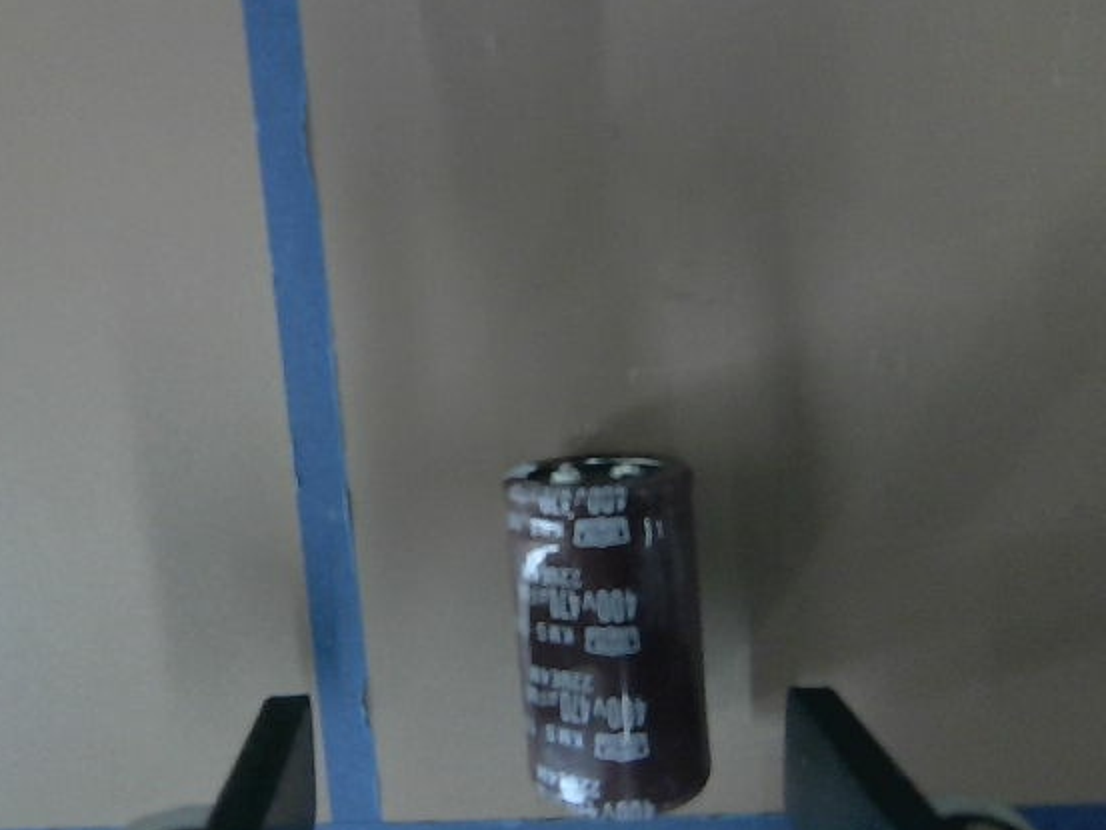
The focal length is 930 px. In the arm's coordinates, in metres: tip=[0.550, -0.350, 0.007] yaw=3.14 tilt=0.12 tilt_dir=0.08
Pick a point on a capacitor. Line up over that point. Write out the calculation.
Capacitor: pixel (607, 631)
Spot straight below the gripper: (543, 727)
Offset right in the image ≈ 0.010 m
Offset up in the image ≈ 0.025 m
Image right, in the arm's axes = (cos(yaw), sin(yaw)) = (cos(3.14), sin(3.14)) = (-1.000, 0.002)
Image up, in the arm's axes = (-sin(yaw), cos(yaw)) = (-0.002, -1.000)
Move = offset right × image right + offset up × image up = 0.010 × (-1.000, 0.002) + 0.025 × (-0.002, -1.000) = (-0.010, -0.025) m
Target = tip + move = (0.550, -0.350) + (-0.010, -0.025) = (0.540, -0.375) m
Length of the move = √((-0.010)² + (-0.025)²) = 0.027 m
Lined up before the move (within 0.02 m)? 0.027 ≥ 0.02, so no
